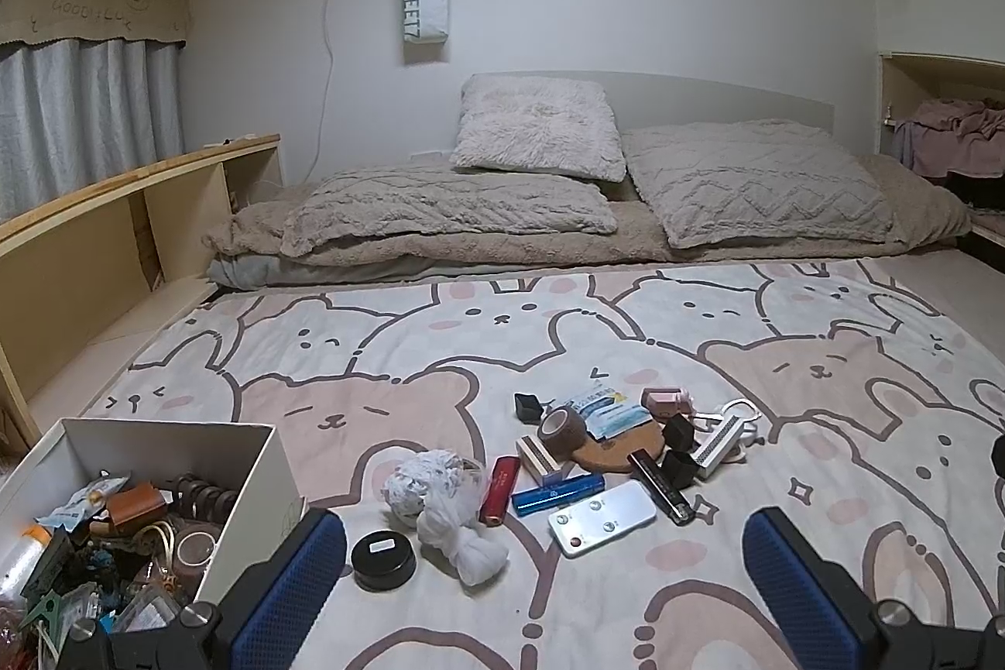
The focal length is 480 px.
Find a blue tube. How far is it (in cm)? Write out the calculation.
Pixel: (557, 494)
Opposite edges: (513, 506), (604, 481)
Apparent size = sqrt((604 - 513)^2 + (506 - 481)^2) = 94 px
Real size: about 8.0 cm
Distance from the camera = focal length * real size / apparent size = 480 * 8.0 / 94 = 40.9 cm
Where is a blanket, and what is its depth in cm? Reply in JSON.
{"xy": [623, 659], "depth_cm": 26.0}
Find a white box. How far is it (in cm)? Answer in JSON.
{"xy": [267, 465], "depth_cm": 27.3}
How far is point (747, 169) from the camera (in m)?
0.944
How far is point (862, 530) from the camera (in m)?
0.320
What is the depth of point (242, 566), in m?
0.219
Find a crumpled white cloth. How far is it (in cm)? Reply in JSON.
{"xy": [445, 512], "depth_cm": 32.8}
